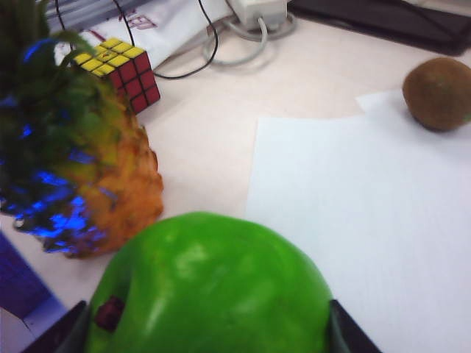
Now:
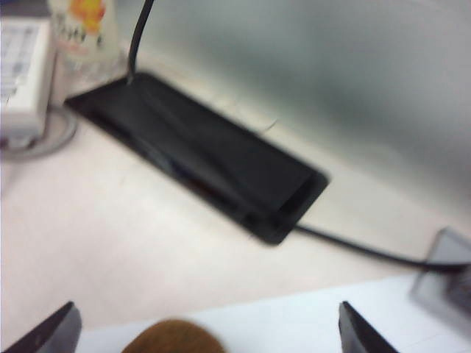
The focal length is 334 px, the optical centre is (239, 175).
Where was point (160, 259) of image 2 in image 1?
[390, 64]
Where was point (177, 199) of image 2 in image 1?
[382, 41]
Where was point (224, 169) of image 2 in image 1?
[407, 22]
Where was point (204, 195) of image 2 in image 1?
[400, 37]
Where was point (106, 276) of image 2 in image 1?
[362, 73]
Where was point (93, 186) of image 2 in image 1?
[325, 43]
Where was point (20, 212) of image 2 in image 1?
[292, 57]
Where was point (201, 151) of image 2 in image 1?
[384, 17]
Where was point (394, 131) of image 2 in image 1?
out of view
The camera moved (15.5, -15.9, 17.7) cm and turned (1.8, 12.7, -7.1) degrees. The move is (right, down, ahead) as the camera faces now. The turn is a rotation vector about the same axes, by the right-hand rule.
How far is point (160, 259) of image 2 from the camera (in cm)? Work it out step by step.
Match in image 1: (390, 64)
Lens distortion: small
Corrected for the turn = (390, 64) rotated by (-1.8, -12.7, 7.1) degrees = (318, 97)
Disparity in y = 97 - 259 = -162 px
Pixels from centre = 97 - 175 = -78 px
Depth = (focal length * move down - pixels from centre * move ahead) / disparity = (334 * (-15.9) - (-78) * 17.7) / (-162) = (-5310.6 - (-1380.6)) / (-162) = -3930 / (-162) = 24.3 cm
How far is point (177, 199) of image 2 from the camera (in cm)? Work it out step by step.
Match in image 1: (382, 41)
Lens distortion: small
Corrected for the turn = (382, 41) rotated by (-1.8, -12.7, 7.1) degrees = (313, 75)
Disparity in x = 313 - 177 = 136 px
Pixels from centre = 313 - 239 = 74 px
Depth = (focal length * move right - pixels from centre * move ahead) / disparity = (334 * 15.5 - 74 * 17.7) / 136 = (5177 - 1309.8) / 136 = 3867.2 / 136 = 28.4 cm
